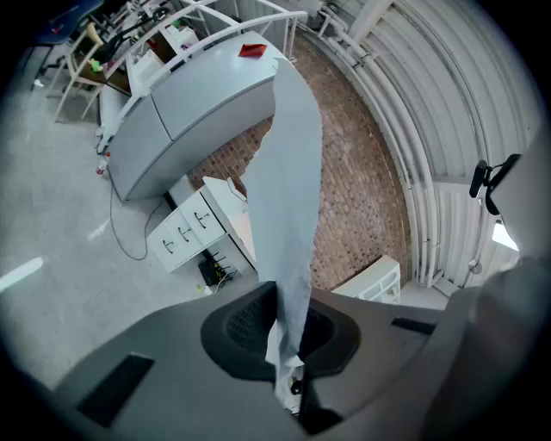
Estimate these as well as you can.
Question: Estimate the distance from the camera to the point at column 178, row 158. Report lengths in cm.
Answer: 85

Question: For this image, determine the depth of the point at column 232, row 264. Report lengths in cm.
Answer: 144

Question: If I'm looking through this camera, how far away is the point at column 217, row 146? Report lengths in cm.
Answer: 112

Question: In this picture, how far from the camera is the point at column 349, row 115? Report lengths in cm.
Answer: 121

